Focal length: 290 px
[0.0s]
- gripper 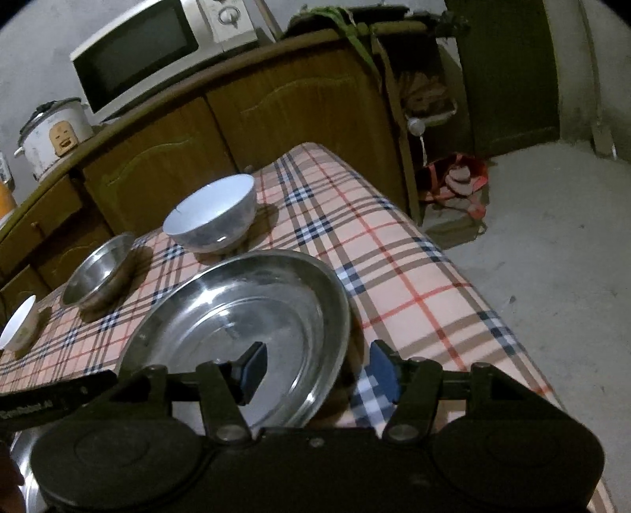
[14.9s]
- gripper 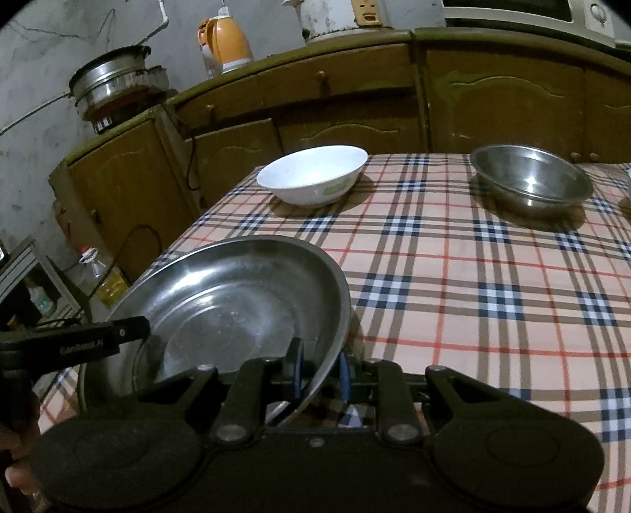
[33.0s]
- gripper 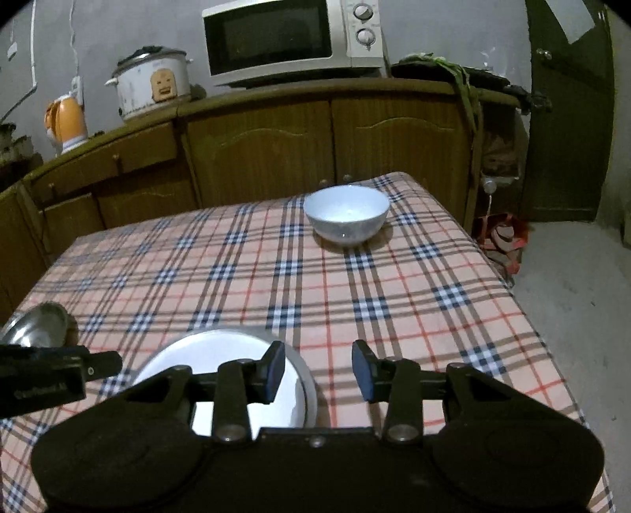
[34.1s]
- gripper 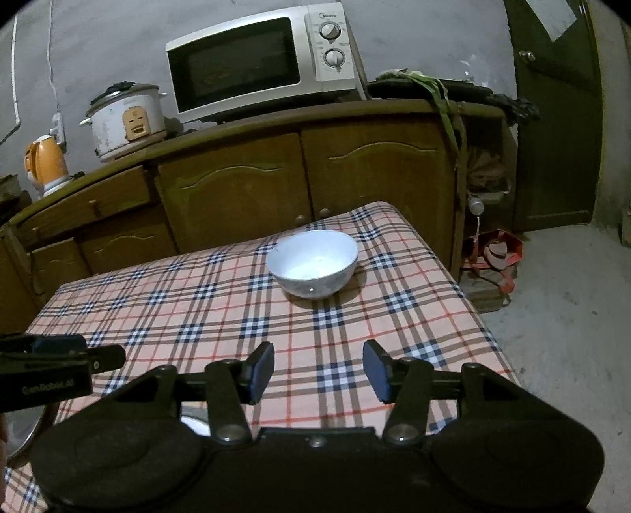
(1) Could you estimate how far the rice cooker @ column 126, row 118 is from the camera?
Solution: around 674 mm
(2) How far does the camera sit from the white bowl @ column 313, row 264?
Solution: around 451 mm
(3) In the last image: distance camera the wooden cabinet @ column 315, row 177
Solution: around 658 mm
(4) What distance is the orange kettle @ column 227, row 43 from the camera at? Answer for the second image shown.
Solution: around 670 mm
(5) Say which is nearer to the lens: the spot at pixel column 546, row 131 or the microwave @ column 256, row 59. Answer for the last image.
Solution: the microwave @ column 256, row 59
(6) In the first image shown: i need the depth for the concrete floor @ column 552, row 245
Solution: around 745 mm
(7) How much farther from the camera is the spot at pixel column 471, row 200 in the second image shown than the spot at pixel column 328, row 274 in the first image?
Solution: 121 mm
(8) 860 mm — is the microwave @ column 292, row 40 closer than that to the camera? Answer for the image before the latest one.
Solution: yep
